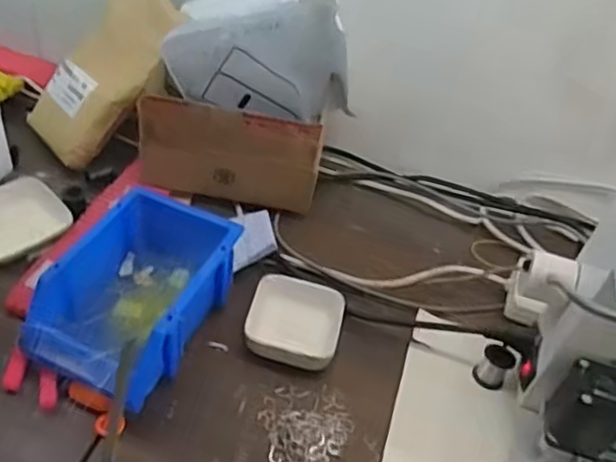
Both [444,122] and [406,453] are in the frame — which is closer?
[406,453]

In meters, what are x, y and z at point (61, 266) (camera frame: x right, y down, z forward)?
(-0.213, 0.031, 0.528)

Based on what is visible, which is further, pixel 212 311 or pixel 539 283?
pixel 212 311

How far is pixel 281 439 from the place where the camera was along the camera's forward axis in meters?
0.52

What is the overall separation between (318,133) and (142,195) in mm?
185

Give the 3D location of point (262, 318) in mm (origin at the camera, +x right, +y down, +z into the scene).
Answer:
(-42, 79, 573)

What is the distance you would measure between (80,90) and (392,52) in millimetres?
386

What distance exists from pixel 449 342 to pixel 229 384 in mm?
211

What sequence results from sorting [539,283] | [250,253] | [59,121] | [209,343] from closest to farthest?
1. [539,283]
2. [209,343]
3. [250,253]
4. [59,121]

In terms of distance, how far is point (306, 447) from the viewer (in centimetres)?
51.7

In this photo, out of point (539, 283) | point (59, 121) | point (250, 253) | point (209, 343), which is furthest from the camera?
point (59, 121)

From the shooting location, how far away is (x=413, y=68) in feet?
2.63

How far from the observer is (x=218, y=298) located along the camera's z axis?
1.950 feet

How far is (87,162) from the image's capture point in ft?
2.38

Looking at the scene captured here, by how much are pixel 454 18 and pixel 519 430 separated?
18.68 inches

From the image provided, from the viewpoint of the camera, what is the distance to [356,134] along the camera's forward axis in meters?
0.84

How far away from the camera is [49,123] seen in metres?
0.73

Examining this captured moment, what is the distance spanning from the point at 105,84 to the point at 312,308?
362mm

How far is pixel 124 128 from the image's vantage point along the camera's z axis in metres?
0.74

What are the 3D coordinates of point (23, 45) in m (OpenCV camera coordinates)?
(-0.400, -0.262, 0.842)

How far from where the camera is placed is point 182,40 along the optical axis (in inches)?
26.27

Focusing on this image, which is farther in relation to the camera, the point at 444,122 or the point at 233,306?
the point at 444,122

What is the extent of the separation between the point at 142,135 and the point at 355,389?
0.33 m
